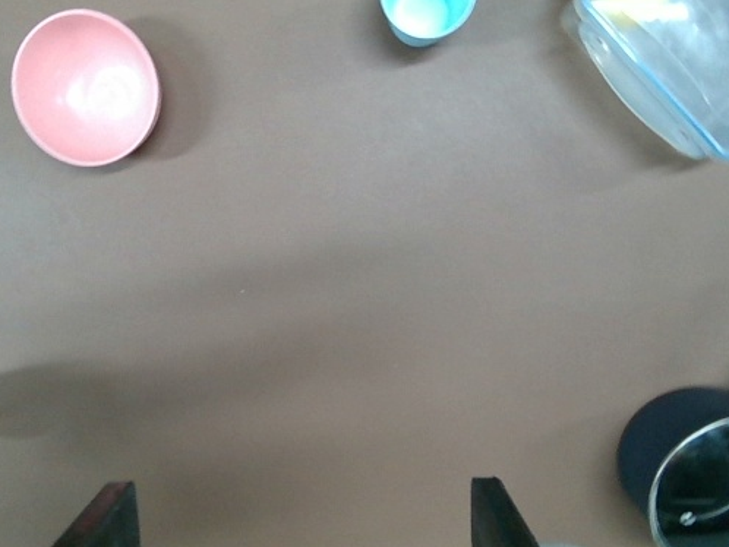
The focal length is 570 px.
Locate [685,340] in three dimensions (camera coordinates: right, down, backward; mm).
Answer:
(328, 68, -586)

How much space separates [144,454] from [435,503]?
0.328m

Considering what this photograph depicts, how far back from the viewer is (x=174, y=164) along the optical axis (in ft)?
1.839

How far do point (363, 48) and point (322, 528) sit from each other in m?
0.512

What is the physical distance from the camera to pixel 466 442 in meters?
0.610

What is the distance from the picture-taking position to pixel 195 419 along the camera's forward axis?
1.998 ft

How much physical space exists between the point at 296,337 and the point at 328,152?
19.1 centimetres

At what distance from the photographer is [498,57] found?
0.539 m

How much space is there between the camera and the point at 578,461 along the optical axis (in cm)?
61.3

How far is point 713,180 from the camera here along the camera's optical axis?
556 mm

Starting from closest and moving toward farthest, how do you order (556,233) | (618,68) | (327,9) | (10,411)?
(618,68)
(327,9)
(556,233)
(10,411)

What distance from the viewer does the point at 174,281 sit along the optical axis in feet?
1.909

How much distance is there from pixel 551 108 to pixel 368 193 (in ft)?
0.630

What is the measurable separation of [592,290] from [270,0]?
42.3 cm

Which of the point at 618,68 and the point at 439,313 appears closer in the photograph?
the point at 618,68

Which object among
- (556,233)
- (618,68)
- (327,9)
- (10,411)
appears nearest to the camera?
(618,68)

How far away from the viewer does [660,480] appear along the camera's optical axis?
52.8cm

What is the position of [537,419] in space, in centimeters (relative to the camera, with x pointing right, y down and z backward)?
(18.3, 15.5, -60.4)

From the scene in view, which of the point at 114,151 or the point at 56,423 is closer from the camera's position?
the point at 114,151

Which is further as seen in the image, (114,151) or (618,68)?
(114,151)

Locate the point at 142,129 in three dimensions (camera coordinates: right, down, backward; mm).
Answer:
(-213, -138, -535)

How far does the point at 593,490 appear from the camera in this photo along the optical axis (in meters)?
0.619

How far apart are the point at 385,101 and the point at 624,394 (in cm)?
38.9
